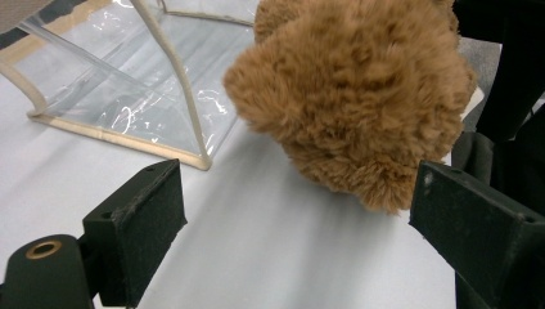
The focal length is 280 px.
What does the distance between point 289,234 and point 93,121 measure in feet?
0.750

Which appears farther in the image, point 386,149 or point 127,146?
point 127,146

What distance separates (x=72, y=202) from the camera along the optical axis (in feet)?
0.745

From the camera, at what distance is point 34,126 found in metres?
0.279

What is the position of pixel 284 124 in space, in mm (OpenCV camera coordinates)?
(7, -18, 164)

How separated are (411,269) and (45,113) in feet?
1.210

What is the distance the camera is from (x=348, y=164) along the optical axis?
173 mm

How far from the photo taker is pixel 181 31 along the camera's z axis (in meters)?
0.384

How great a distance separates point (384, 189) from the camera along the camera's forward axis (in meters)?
0.169

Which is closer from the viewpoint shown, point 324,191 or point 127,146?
point 324,191

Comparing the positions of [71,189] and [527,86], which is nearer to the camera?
[71,189]

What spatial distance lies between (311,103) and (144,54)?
0.285 m

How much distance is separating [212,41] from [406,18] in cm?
28.5

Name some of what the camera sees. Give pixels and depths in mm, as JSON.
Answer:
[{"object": "bag", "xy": [116, 83], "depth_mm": 319}]

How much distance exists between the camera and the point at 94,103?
0.980 feet

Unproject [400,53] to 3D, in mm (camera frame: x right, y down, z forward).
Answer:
(65, -51, 140)

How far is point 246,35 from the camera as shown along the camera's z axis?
1.235ft

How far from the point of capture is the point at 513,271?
62 millimetres
